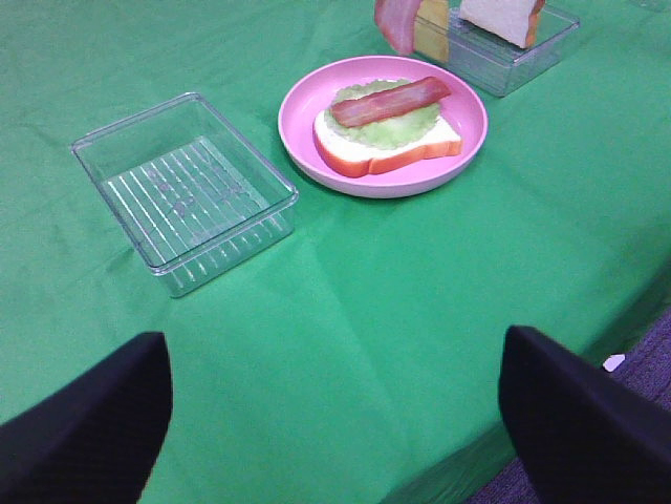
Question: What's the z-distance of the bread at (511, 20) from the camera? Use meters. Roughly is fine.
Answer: 0.64 m.

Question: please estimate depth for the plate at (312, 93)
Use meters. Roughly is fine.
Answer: Maybe 0.57 m.

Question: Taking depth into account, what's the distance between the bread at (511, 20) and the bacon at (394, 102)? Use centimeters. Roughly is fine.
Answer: I'd say 22 cm.

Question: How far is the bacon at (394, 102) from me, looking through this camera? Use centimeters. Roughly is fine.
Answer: Approximately 54 cm.

